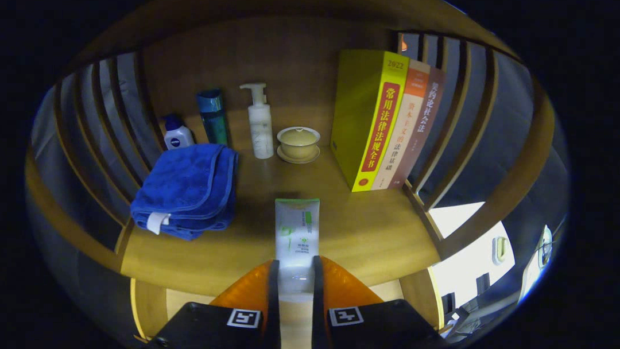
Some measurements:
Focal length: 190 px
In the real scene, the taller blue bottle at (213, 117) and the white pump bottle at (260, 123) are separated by 9.5 centimeters, point to point.
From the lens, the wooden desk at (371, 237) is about 26.2 centimeters away.
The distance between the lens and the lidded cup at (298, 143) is 34.8 centimeters.
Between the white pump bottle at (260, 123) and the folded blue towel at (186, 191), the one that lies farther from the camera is the white pump bottle.
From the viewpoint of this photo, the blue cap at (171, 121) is 29.8 centimeters away.
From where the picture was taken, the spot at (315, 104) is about 37.8 centimeters away.
